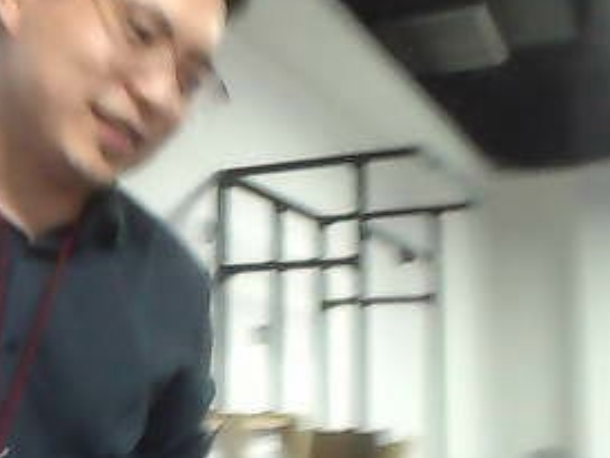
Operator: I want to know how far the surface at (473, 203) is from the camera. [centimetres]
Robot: 491 cm
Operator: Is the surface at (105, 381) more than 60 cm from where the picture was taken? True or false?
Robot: true
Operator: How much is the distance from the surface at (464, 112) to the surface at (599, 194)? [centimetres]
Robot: 75 cm
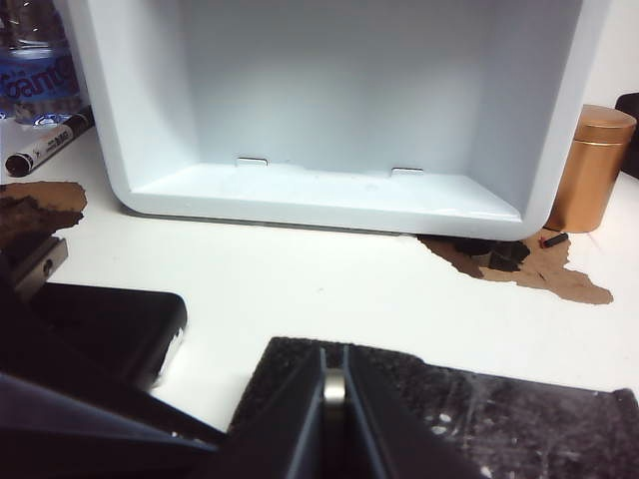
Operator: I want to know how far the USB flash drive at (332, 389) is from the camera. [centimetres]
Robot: 8 cm
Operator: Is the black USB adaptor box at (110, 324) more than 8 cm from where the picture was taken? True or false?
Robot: true
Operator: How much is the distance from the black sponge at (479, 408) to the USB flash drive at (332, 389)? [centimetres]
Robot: 5 cm
